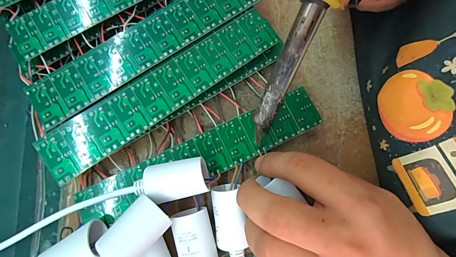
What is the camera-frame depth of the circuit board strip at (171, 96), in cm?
21.8
